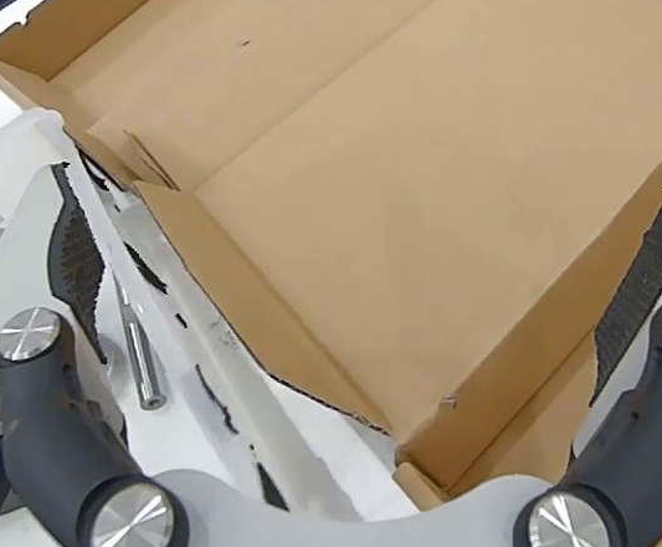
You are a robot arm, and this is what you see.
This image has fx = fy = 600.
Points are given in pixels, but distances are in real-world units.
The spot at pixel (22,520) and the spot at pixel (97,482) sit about 32.7 cm from each other.
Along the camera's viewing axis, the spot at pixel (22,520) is 35.2 cm out.
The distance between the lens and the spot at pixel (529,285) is 25.1 cm.
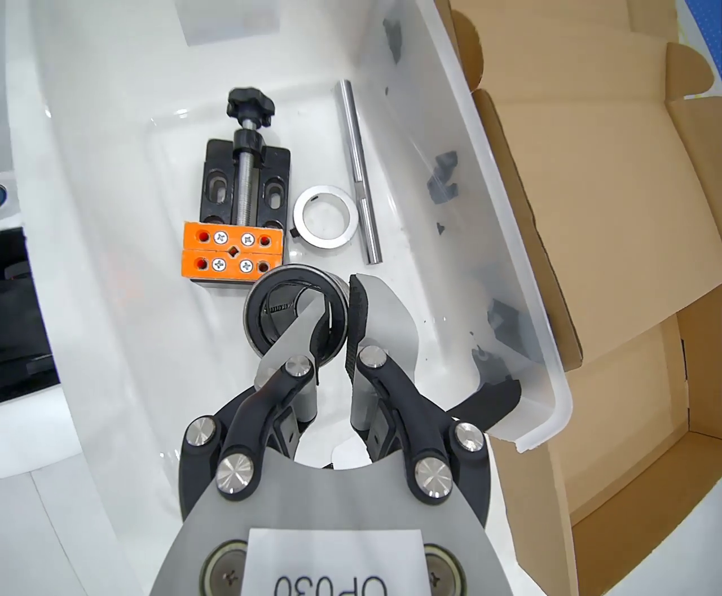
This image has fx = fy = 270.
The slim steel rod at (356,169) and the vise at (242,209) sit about 9.6 cm from each other.
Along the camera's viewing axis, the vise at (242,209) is 18.8 cm out.
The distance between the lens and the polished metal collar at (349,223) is 21.6 cm.
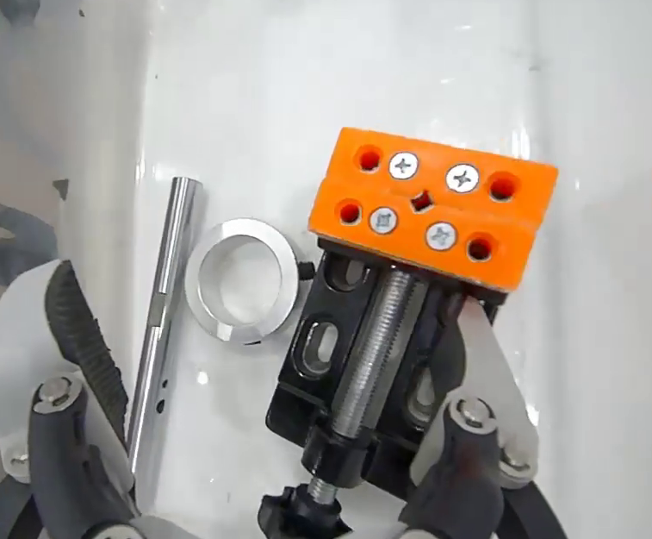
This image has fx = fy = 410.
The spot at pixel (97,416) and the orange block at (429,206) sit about 9.7 cm from each other.
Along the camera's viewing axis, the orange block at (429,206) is 11.7 cm out.
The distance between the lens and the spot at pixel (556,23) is 15.8 cm.
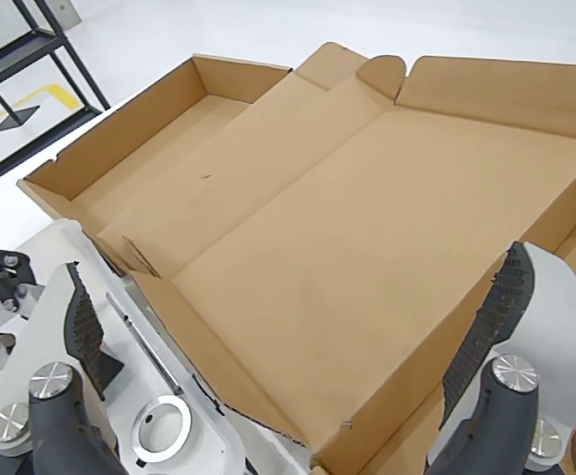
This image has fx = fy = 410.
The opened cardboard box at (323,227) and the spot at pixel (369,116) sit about 17.2 cm from each other.
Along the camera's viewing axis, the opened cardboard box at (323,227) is 35.0 cm out.
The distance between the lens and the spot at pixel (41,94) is 312.6 cm.
